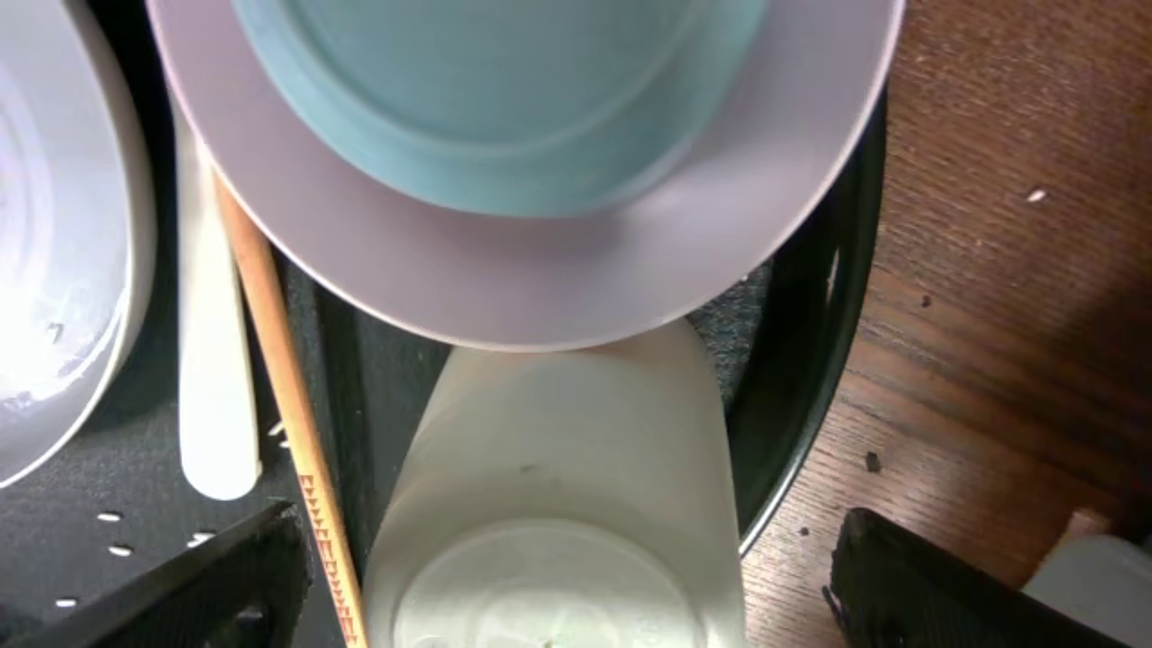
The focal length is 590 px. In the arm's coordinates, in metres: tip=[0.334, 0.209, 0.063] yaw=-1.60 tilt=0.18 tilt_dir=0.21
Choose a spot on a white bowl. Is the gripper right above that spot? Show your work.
White bowl: pixel (510, 285)
Where the gripper would land: (569, 536)
Gap right in the image ≈ -0.014 m
Gap up in the image ≈ 0.035 m
Image right, in the arm's axes = (cos(yaw), sin(yaw)) = (cos(-1.60), sin(-1.60)) = (-0.029, -1.000)
Image up, in the arm's axes = (-sin(yaw), cos(yaw)) = (1.000, -0.029)
Move = gap right · image right + gap up · image up = -0.014 · (-0.029, -1.000) + 0.035 · (1.000, -0.029) = (0.035, 0.013) m
Target = tip + move = (0.334, 0.209) + (0.035, 0.013) = (0.369, 0.222) m
Length of the move = √(0.035² + 0.013²) = 0.037 m
Lined up (within 0.02 m)? 0.037 ≥ 0.02, so no
